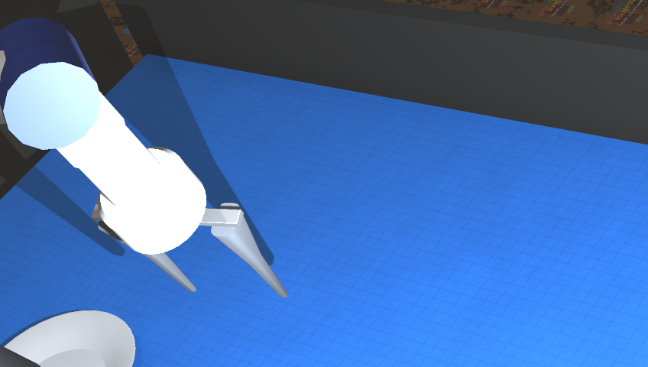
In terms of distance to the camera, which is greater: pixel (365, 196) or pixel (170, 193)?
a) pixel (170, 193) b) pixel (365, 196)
b
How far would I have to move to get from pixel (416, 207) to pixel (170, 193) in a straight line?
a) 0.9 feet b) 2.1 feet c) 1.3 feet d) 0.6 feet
b
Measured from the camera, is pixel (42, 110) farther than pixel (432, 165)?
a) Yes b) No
b
